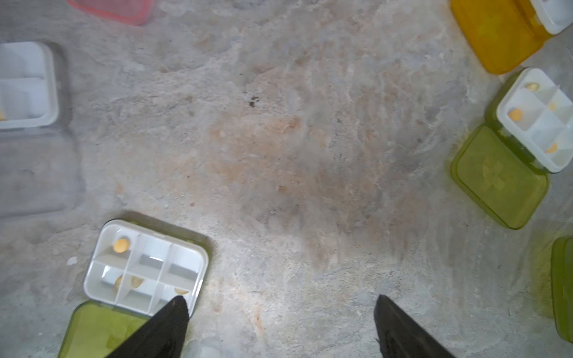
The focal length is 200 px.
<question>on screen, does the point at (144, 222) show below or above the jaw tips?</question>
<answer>above</answer>
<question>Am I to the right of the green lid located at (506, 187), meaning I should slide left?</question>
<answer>no</answer>
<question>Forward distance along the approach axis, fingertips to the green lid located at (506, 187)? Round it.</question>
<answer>14 centimeters</answer>
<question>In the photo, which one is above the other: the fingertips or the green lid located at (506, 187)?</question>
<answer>the green lid located at (506, 187)</answer>
